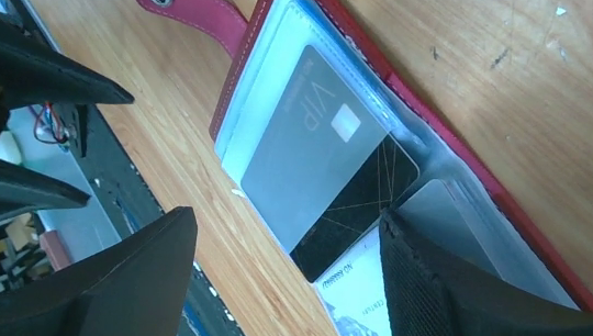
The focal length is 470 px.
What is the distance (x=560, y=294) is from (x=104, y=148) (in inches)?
14.63

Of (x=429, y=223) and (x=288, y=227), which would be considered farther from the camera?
(x=288, y=227)

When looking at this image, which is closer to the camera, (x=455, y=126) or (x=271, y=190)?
(x=455, y=126)

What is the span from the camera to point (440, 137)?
0.422 feet

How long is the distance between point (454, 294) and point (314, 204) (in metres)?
0.097

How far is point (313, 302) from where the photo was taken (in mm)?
220

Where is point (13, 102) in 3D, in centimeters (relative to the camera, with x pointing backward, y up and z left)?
(-21.9, 3.0, 13.1)

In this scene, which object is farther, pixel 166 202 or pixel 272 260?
pixel 166 202

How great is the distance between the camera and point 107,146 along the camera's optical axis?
39.8cm

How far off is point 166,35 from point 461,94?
175 millimetres

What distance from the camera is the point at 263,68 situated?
169 millimetres

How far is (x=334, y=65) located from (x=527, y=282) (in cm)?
7.9

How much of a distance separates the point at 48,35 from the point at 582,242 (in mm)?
464

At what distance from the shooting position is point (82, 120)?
41.6 cm

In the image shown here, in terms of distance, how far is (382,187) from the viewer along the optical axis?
0.143 m

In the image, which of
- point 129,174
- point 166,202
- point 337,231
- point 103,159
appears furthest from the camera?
point 103,159

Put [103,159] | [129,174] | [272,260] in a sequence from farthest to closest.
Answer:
1. [103,159]
2. [129,174]
3. [272,260]

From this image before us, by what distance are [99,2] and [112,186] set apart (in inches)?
6.67

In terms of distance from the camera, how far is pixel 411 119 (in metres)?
0.131

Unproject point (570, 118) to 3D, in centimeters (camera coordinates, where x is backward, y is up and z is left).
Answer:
(-10.4, 1.1, -6.2)

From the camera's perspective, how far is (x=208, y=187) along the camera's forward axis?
0.883 ft

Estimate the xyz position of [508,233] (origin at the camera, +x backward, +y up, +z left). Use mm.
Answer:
(-117, -16, -53)

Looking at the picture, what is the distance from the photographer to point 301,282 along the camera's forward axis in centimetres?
22.2
